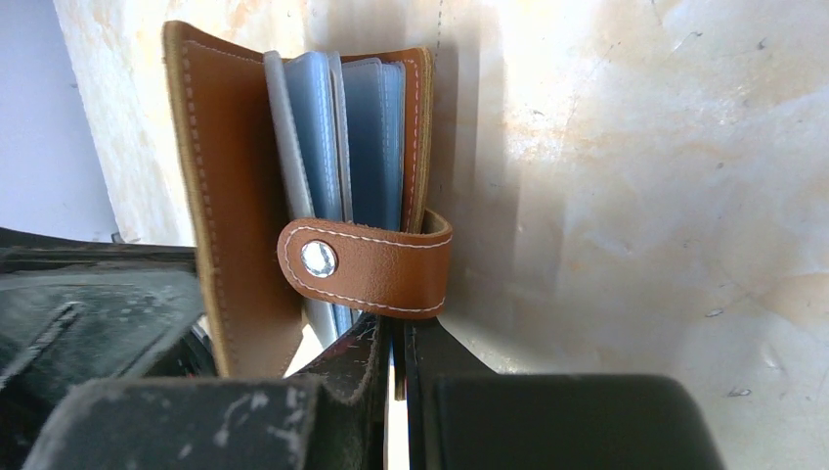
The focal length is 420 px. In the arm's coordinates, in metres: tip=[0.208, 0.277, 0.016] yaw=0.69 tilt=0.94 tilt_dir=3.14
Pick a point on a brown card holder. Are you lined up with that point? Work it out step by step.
Brown card holder: pixel (387, 279)
Where the gripper would land if lowered vertically: (403, 296)
Error right in the image ~ 0.031 m, after correcting for the viewing angle (in raw pixels, the point is left of the landing spot)
Error up in the image ~ 0.027 m
Image right, in the arm's axes = (cos(yaw), sin(yaw)) = (cos(0.69), sin(0.69)) = (0.771, 0.637)
Image up, in the arm's axes = (-sin(yaw), cos(yaw)) = (-0.637, 0.771)
Move = error right * image right + error up * image up = 0.031 * (0.771, 0.637) + 0.027 * (-0.637, 0.771) = (0.007, 0.041) m
Target = tip + move = (0.208, 0.277) + (0.007, 0.041) = (0.215, 0.318) m
Length of the move = sqrt(0.007**2 + 0.041**2) = 0.042 m
Lined up (within 0.02 m)? 0.042 >= 0.02, so no
